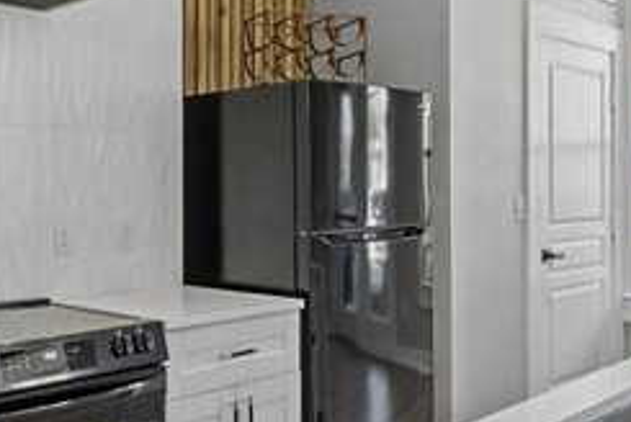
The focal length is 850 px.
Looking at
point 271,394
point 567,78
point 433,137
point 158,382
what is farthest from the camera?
point 567,78

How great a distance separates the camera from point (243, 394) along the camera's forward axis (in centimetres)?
257

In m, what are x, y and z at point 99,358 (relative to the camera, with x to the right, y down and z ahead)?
(-0.54, 0.37, 2.12)

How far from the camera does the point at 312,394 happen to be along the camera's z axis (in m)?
2.81

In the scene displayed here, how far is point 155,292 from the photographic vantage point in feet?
9.84

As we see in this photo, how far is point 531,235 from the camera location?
13.0 feet

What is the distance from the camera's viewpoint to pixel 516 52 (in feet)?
12.7

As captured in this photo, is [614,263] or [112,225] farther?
[614,263]

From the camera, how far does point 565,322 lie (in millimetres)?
4264

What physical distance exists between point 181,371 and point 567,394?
3.90 ft

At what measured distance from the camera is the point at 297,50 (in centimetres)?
336

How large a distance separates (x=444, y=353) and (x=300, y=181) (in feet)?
3.74

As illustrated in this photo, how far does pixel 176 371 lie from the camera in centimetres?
236

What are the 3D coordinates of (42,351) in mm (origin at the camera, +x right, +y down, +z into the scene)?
(-650, 332, 2006)

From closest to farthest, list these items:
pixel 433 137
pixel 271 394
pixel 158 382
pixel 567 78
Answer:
pixel 158 382, pixel 271 394, pixel 433 137, pixel 567 78

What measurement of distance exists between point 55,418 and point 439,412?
189 centimetres

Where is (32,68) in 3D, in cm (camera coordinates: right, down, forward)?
(-92, -46, 270)

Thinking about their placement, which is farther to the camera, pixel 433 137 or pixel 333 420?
pixel 433 137

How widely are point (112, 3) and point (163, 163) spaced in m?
0.60

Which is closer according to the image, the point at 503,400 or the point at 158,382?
the point at 158,382

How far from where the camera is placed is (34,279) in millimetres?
2728

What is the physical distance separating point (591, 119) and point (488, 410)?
1.68m

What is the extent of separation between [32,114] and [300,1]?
5.10ft
